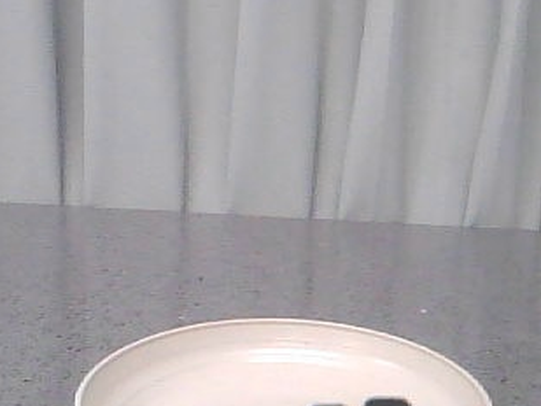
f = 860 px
Straight-line distance, the surface at 429,224 to the surface at 520,398: forty-one centimetres.
Out of the surface at 520,398 and the surface at 487,114, closest to the camera is the surface at 520,398.
The surface at 429,224 appears at a camera distance of eighty-eight centimetres.
From the viewpoint of this photo, the surface at 289,118 is eighty-six centimetres away.
The range from the camera to the surface at 203,147 is eighty-eight centimetres.
The camera sees the surface at 121,86 at a depth of eighty-six centimetres.
